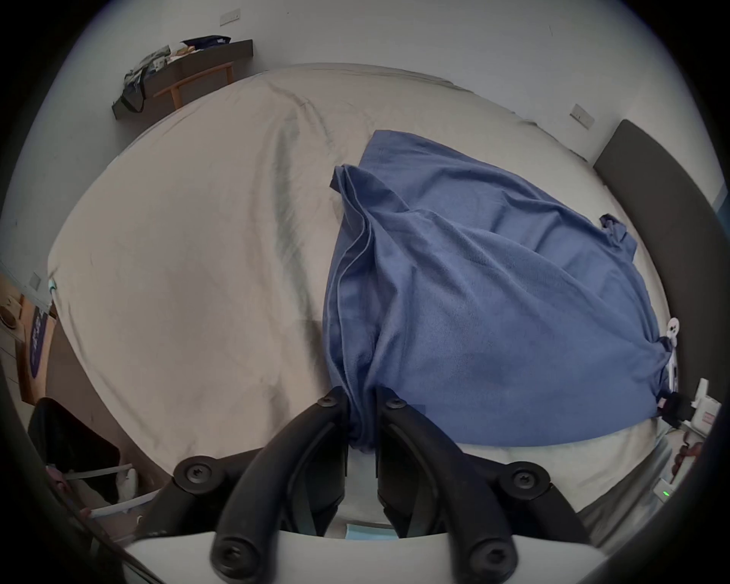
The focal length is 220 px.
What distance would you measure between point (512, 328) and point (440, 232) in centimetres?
9.1

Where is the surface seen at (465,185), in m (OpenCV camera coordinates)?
(0.110, -0.118, 0.201)

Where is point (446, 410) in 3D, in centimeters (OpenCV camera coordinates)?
(5.2, 7.5, 12.0)

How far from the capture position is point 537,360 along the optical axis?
0.421 feet

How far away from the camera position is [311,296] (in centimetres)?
13.5

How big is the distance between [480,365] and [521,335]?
45mm

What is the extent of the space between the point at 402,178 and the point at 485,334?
0.522 ft

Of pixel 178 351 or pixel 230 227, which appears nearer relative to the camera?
pixel 178 351

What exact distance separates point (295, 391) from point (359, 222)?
12.0cm

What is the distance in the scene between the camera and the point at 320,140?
0.732 ft

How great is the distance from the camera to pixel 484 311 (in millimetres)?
135

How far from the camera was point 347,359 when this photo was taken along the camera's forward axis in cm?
11.5

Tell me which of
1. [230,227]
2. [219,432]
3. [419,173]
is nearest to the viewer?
[219,432]

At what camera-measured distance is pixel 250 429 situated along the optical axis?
0.096m

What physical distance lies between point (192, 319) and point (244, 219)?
0.299 ft

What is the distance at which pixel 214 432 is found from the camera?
9.1 centimetres

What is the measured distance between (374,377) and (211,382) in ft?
0.328

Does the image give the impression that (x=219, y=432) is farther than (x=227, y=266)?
No

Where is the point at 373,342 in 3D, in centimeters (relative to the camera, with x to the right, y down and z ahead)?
(0.5, 2.9, 12.4)

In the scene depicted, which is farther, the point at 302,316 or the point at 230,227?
the point at 230,227

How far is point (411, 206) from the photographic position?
17.6cm

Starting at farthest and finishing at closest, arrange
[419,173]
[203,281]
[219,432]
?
[419,173] > [203,281] > [219,432]

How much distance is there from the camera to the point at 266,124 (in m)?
0.247
